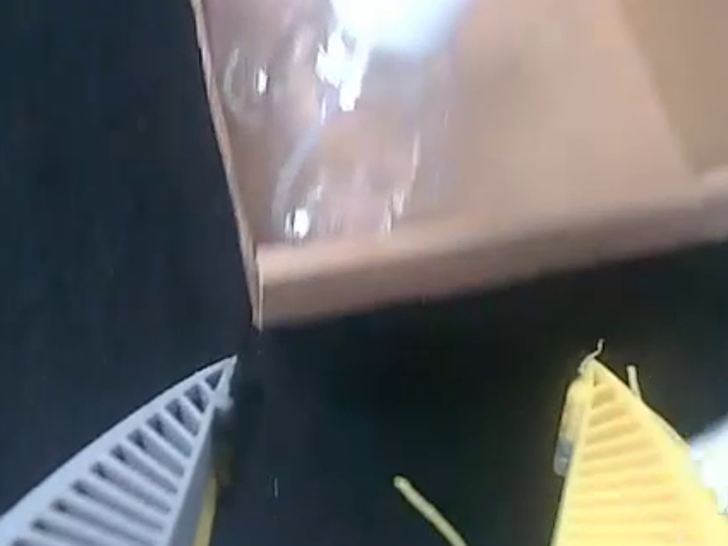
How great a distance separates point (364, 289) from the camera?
0.213m

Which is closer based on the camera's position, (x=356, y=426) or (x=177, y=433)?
(x=177, y=433)

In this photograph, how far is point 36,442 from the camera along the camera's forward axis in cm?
21.3

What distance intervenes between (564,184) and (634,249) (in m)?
0.032

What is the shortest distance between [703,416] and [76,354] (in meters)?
0.183

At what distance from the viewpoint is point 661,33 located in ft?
0.872

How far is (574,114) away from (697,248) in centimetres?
5.9

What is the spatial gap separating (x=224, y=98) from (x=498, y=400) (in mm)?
126

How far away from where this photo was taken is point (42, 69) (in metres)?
0.245

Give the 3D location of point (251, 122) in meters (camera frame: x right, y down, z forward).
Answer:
(-0.036, -0.048, 0.244)

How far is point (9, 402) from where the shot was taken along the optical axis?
0.707 feet

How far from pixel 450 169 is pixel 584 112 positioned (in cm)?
5.2

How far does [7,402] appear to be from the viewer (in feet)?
0.707

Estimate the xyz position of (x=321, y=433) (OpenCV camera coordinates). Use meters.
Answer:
(-0.012, 0.045, 0.223)

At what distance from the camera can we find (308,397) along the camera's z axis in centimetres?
22.5

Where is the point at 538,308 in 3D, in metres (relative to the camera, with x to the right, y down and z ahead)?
(0.053, 0.011, 0.241)

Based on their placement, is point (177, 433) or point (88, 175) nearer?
point (177, 433)

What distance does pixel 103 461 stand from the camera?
0.097 meters

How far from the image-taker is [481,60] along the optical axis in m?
0.269

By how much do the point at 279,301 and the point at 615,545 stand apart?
0.127 m
